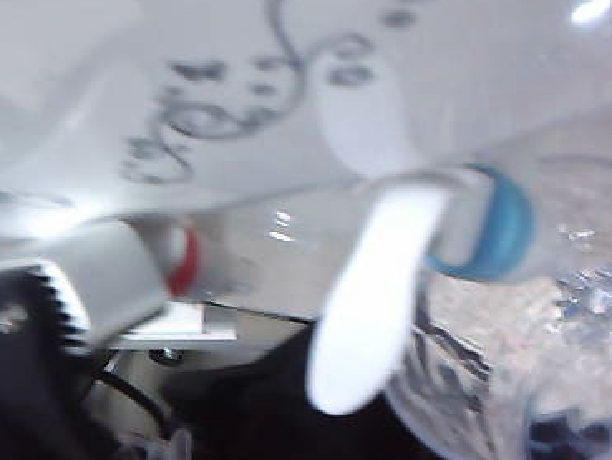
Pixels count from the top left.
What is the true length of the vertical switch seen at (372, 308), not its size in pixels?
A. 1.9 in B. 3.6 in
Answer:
A
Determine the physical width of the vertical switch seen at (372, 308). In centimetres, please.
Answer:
1.8 cm.
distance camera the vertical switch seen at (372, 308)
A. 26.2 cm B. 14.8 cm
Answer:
B
